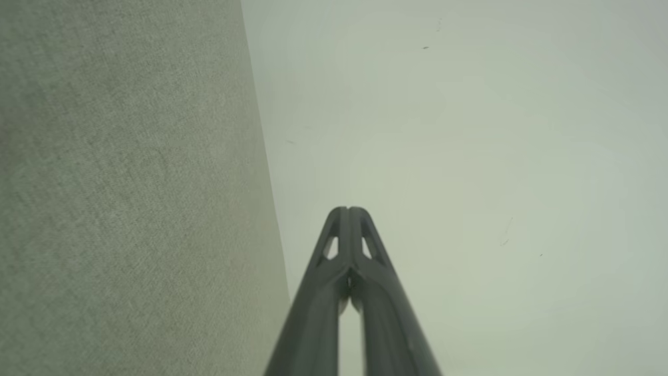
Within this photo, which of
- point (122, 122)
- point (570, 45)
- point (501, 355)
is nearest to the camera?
point (122, 122)

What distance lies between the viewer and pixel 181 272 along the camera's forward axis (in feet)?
0.749

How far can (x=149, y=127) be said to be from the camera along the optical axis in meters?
0.193

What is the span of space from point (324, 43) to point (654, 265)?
32.02 inches

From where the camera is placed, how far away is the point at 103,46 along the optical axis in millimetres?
159

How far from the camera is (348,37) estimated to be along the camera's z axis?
1.713 feet

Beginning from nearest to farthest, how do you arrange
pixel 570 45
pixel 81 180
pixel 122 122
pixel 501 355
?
1. pixel 81 180
2. pixel 122 122
3. pixel 570 45
4. pixel 501 355

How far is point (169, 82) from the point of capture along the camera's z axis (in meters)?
0.214

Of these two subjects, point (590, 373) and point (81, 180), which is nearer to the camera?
point (81, 180)

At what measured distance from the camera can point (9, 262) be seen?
11.6 cm

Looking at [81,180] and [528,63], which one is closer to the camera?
[81,180]

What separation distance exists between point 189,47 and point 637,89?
63.0 cm

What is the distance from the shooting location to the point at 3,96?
0.114 metres

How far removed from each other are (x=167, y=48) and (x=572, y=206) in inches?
27.99

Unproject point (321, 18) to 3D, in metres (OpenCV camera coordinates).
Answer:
(-0.019, -0.264, 0.515)

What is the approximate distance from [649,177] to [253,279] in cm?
70.4

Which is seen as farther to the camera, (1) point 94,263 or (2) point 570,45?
(2) point 570,45

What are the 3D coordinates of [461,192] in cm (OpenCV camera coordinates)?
(24.1, 0.9, 60.4)

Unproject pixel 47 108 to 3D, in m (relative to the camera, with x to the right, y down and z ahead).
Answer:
(-0.118, -0.033, 0.131)

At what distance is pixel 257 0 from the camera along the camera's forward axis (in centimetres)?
51.0

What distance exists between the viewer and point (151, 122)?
0.641ft

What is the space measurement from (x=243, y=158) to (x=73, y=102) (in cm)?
21.7

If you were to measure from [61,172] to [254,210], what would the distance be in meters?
0.262
